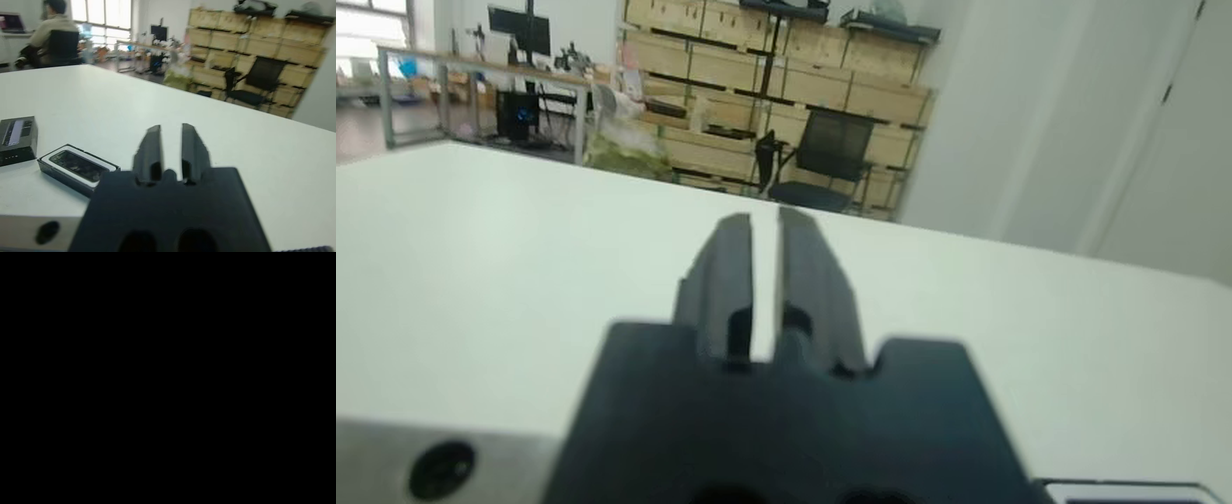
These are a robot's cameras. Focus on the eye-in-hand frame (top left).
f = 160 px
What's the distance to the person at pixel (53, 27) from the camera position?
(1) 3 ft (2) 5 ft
2
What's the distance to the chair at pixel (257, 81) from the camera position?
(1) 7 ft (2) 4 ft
1
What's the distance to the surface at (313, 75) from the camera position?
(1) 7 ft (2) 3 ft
1
